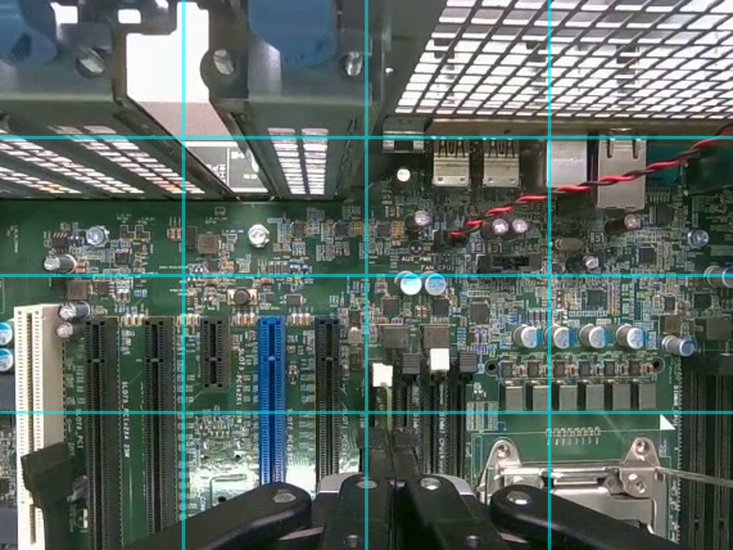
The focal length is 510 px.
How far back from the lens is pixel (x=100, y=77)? 8 centimetres
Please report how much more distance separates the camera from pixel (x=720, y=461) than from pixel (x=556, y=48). 9 centimetres
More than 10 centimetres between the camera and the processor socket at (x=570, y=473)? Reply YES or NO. YES
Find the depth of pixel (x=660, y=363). 20 centimetres
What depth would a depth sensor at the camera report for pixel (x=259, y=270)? 19 centimetres
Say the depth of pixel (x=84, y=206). 18 centimetres
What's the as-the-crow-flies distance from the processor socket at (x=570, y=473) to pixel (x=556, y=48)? 15 centimetres
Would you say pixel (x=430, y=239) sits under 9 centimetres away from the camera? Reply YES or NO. NO
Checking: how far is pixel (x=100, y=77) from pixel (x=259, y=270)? 11 centimetres
